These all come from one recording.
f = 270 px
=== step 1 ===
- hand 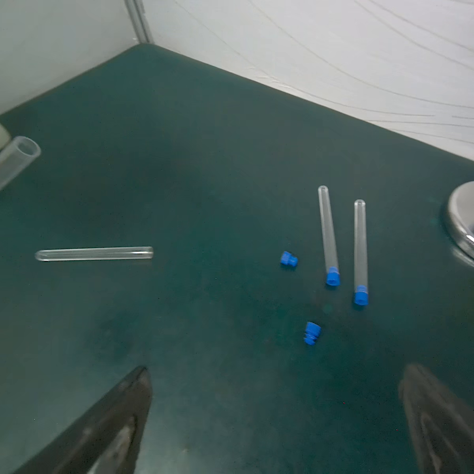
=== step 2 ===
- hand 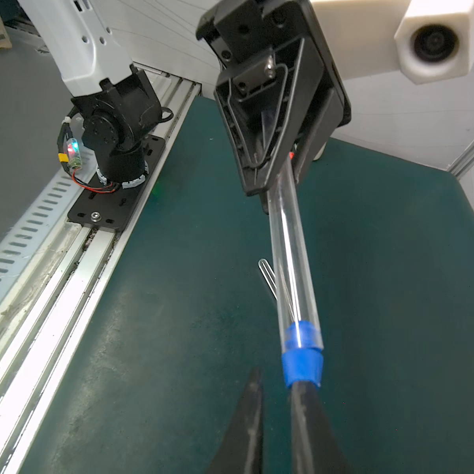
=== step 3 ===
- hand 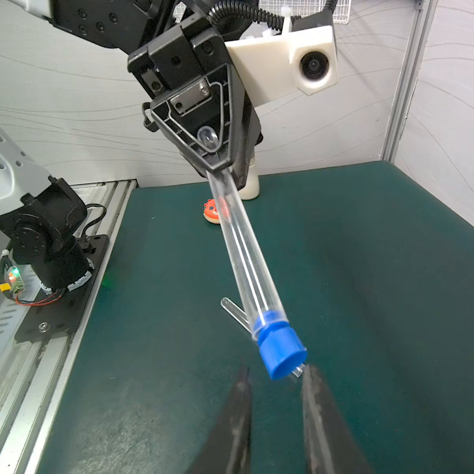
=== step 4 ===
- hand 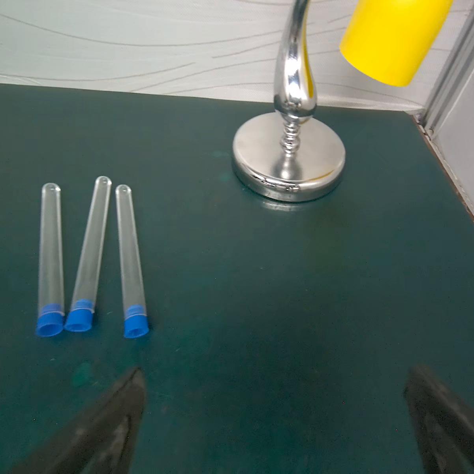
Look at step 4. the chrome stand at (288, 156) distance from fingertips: 11 inches.
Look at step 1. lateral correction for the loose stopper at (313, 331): Right.
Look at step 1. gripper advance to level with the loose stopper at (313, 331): 7 inches.
